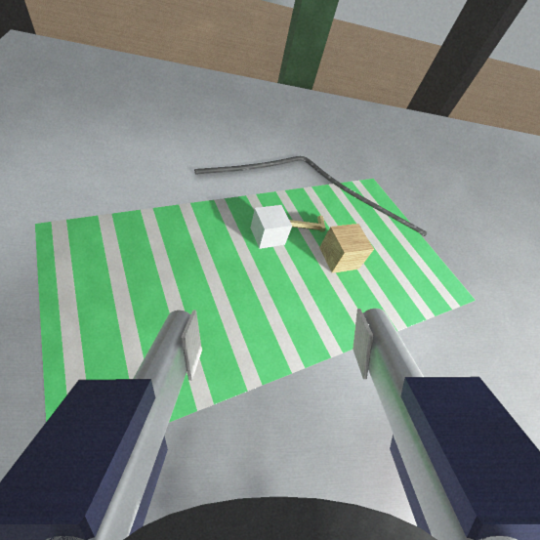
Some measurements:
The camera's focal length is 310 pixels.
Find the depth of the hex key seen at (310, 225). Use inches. Approximately 15.0 inches
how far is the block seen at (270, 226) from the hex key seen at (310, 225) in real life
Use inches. Approximately 2.7 inches
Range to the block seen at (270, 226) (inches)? Approximately 13.1 inches
